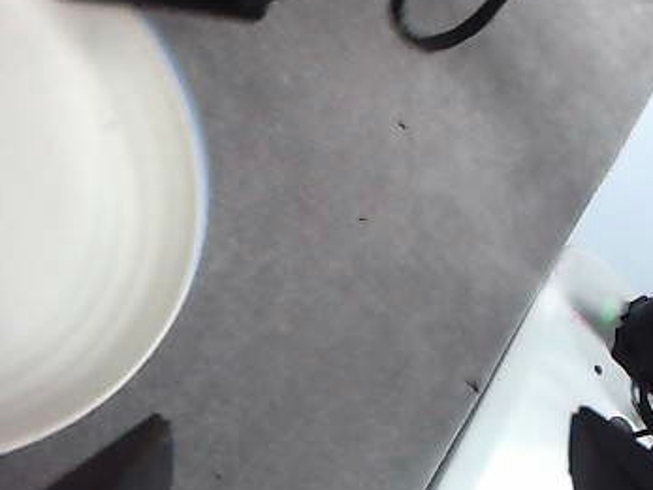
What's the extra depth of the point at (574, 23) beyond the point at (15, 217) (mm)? 346 mm
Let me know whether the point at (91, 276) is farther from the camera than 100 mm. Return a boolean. true
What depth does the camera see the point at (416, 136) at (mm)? 505 mm
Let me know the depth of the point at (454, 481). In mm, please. 408 mm
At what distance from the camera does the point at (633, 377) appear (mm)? 493 mm
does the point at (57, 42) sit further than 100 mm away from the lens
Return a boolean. true
